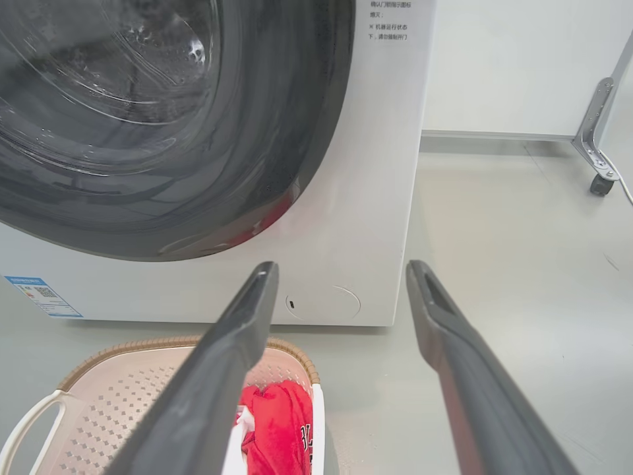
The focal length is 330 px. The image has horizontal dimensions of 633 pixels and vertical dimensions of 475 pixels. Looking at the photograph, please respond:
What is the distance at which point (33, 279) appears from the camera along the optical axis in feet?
1.701

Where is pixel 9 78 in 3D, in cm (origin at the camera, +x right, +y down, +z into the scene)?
(-31.4, -16.3, 36.7)

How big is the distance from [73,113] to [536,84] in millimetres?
1003

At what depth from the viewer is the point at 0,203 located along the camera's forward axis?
390mm

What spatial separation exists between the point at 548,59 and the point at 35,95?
1.030 metres

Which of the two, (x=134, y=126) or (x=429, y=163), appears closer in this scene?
(x=134, y=126)

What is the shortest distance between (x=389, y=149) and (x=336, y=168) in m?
0.058

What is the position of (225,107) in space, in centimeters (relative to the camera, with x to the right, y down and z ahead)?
(-8.2, -11.7, 31.8)

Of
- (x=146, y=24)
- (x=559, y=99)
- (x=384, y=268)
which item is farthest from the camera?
(x=559, y=99)

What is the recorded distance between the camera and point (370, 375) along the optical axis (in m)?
0.502

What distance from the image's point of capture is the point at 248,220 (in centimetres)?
36.7

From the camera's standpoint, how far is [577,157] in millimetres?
977

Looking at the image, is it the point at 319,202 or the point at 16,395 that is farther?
the point at 16,395

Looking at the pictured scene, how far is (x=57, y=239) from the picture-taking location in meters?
0.409

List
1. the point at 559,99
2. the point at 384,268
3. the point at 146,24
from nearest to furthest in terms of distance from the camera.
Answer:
the point at 146,24, the point at 384,268, the point at 559,99

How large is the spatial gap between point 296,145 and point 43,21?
26.8 cm

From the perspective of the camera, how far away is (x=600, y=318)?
53.0cm

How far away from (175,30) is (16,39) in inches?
6.71

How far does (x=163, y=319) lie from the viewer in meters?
0.562

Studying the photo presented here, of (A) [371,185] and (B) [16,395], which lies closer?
(A) [371,185]

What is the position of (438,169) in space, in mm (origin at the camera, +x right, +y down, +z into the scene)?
(376, -211, 993)

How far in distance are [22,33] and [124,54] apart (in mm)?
102

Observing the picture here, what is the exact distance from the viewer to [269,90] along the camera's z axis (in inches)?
11.50
